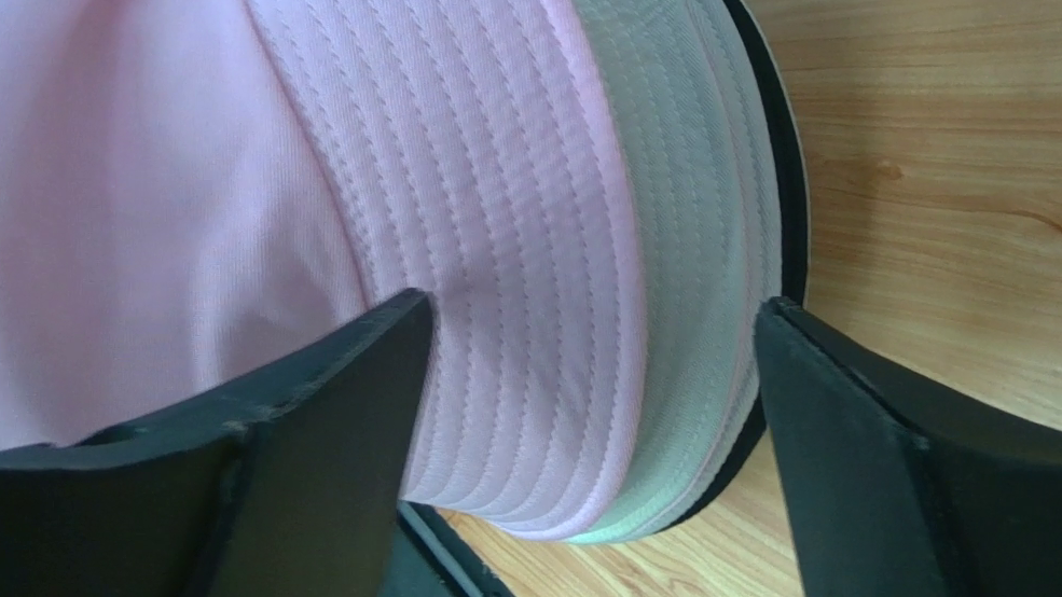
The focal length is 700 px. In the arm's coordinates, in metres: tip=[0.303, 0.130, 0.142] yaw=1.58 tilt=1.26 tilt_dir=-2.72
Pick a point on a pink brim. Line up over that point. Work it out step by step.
Pink brim: at (510, 216)
Going straight down, the gripper lands at: (618, 309)
Error right in the image ≈ -0.010 m
Error up in the image ≈ 0.020 m
Image right, in the arm's axes = (cos(yaw), sin(yaw)) = (cos(1.58), sin(1.58)) = (-0.009, 1.000)
Image up, in the arm's axes = (-sin(yaw), cos(yaw)) = (-1.000, -0.009)
Move = error right × image right + error up × image up = -0.010 × (-0.009, 1.000) + 0.020 × (-1.000, -0.009) = (-0.020, -0.010) m
Goal = tip + move = (0.303, 0.130) + (-0.020, -0.010) = (0.283, 0.120) m
Distance to move = √((-0.020)² + (-0.010)²) = 0.022 m
Lined up already (within 0.02 m)? 0.022 ≥ 0.02, so no
